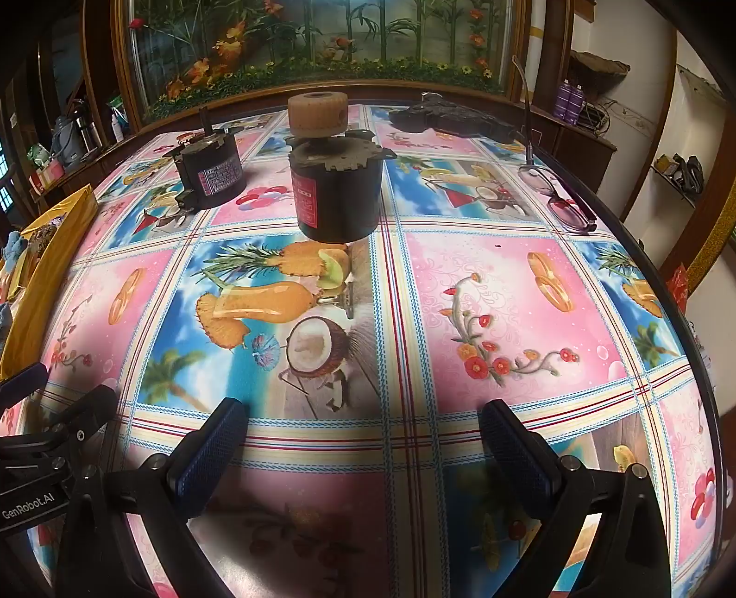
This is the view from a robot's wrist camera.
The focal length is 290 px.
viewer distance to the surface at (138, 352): 0.13m.
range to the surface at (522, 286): 0.16m.
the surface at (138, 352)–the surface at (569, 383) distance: 0.24m.
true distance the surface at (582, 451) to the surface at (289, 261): 0.20m.
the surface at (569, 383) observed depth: 0.12m.
